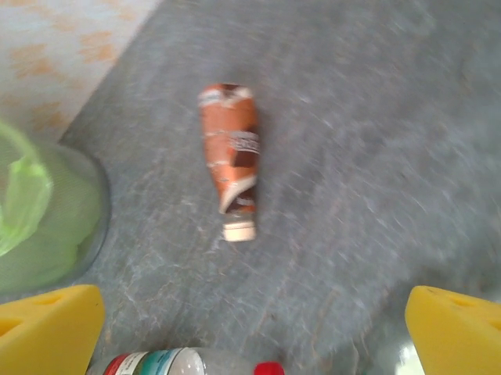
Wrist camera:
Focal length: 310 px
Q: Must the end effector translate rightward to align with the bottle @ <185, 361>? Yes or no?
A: no
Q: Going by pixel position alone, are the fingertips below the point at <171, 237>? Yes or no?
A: yes
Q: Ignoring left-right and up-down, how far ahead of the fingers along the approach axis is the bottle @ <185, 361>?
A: 12.1 centimeters
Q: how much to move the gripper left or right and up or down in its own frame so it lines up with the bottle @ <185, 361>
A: left: 6.7 centimeters and down: 21.1 centimeters
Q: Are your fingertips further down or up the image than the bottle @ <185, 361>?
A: up
